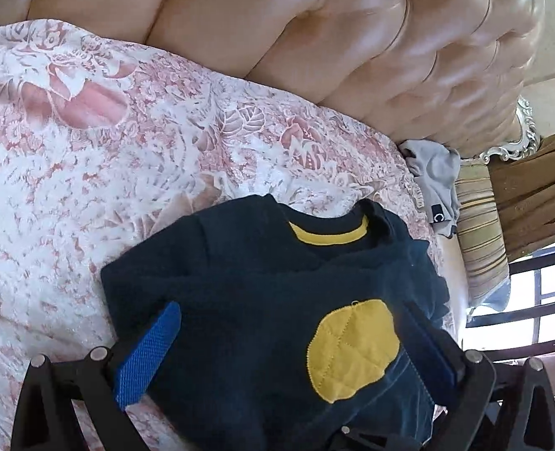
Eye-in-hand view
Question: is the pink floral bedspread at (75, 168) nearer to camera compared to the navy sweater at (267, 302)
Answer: Yes.

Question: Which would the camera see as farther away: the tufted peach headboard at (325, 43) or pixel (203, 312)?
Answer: tufted peach headboard at (325, 43)

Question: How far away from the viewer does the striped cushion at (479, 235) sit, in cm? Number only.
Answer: 70.9

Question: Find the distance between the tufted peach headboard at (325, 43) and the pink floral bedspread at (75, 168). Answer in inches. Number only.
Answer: 11.1

